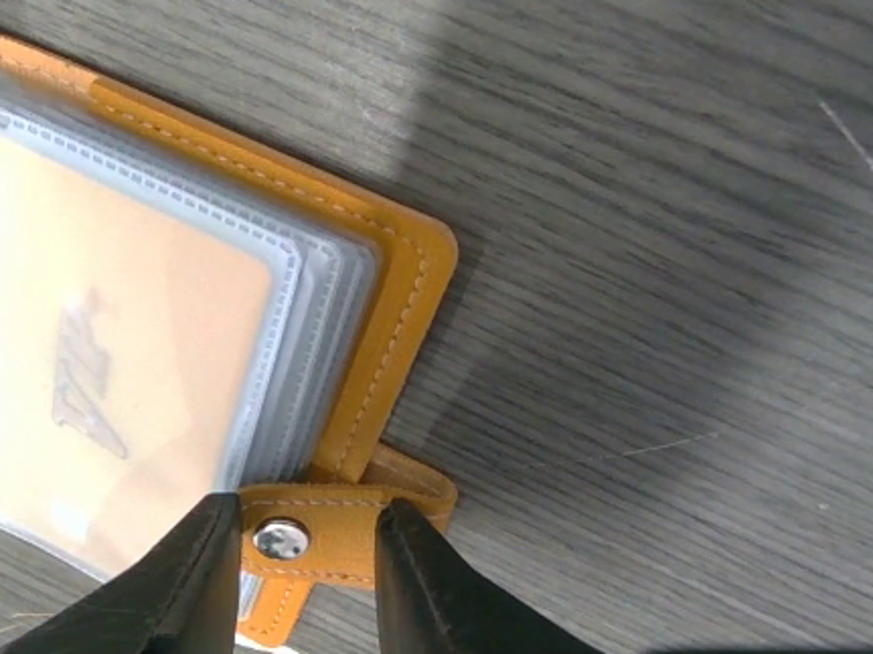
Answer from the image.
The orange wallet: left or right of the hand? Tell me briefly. I'm going with right.
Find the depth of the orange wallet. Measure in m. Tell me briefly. Around 0.147 metres.
